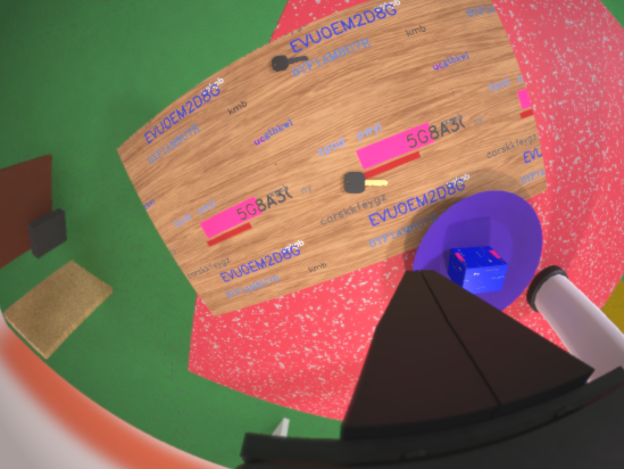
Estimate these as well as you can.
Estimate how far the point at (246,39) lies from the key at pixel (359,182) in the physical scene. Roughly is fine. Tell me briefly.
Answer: It's about 109 centimetres.
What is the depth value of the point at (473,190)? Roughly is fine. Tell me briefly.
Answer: It's 32 centimetres away.
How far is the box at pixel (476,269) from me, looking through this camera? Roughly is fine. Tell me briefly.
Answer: It's about 30 centimetres away.
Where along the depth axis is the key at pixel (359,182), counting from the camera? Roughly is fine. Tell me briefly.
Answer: That's 33 centimetres.
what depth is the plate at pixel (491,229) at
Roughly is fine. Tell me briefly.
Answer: It's about 34 centimetres away.
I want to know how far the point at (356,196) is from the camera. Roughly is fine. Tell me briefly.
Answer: The point at (356,196) sits about 34 centimetres away.
